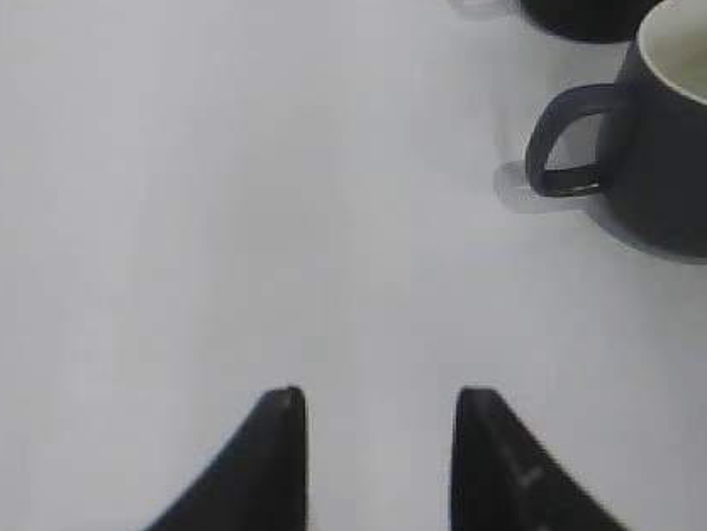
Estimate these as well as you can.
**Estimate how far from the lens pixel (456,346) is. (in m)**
0.334

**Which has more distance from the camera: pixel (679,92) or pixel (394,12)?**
pixel (394,12)

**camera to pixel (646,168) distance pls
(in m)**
0.330

